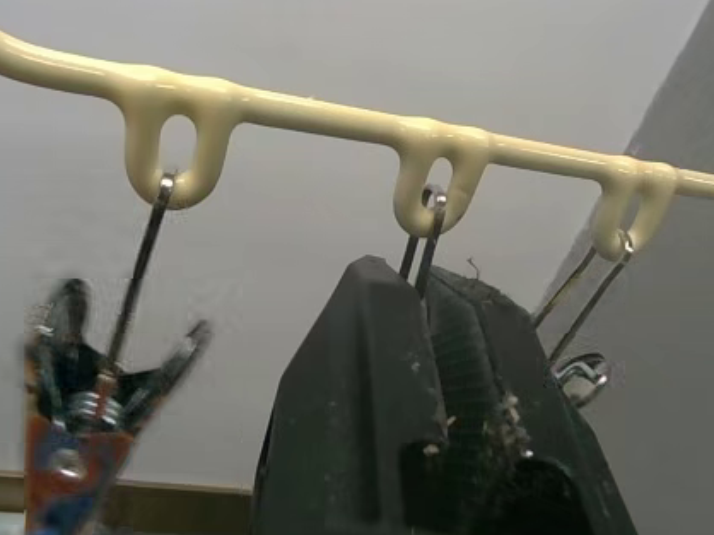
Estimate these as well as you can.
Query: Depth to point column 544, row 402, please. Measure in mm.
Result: 71 millimeters.
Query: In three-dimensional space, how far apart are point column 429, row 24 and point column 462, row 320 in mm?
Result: 689 millimeters.
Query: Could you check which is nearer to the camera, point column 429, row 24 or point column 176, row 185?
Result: Point column 176, row 185.
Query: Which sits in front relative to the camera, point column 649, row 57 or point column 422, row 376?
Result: Point column 422, row 376.
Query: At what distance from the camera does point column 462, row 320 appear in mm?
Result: 82 millimeters.
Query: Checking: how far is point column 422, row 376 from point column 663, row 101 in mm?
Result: 859 millimeters.
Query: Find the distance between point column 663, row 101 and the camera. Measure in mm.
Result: 818 millimeters.
